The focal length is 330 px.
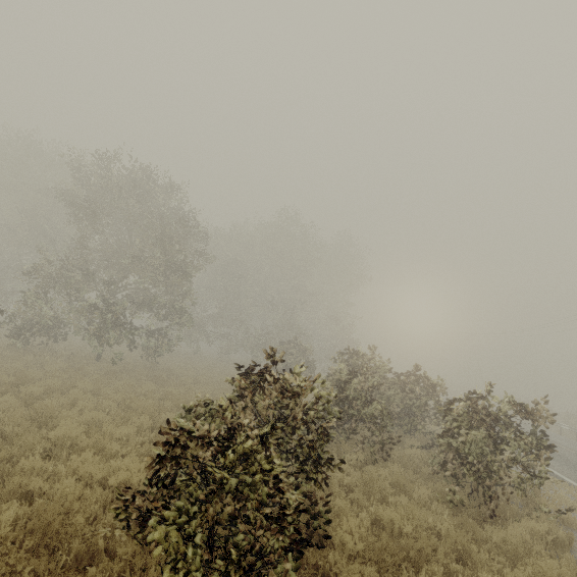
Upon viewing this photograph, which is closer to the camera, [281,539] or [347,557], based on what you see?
[281,539]

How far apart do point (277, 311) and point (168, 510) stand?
2822cm

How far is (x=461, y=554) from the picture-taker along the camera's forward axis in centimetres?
589

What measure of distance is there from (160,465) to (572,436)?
34.6 meters

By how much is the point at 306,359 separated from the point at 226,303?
11.8 m

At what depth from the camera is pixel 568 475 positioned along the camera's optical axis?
12667mm

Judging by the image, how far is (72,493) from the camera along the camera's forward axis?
17.1 ft

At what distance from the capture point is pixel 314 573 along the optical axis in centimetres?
487

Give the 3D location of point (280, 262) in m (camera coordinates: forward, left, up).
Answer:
(34.25, 0.82, 2.76)

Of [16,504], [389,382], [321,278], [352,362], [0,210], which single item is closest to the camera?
[16,504]

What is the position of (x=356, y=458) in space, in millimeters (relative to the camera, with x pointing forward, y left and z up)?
(9375, -1909, -4787)

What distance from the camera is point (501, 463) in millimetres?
8017

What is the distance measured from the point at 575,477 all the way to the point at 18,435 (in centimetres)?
1785

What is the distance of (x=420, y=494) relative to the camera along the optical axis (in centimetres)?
836

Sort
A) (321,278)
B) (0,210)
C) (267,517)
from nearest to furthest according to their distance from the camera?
(267,517)
(0,210)
(321,278)

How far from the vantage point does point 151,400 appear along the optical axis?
11713mm

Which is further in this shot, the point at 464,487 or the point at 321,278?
the point at 321,278

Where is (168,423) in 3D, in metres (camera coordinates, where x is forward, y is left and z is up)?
(3.82, 1.40, -1.58)

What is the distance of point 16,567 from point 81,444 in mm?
3769

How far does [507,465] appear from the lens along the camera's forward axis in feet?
26.0

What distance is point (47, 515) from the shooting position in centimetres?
420

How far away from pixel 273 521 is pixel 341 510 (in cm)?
368

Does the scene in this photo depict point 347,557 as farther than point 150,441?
No
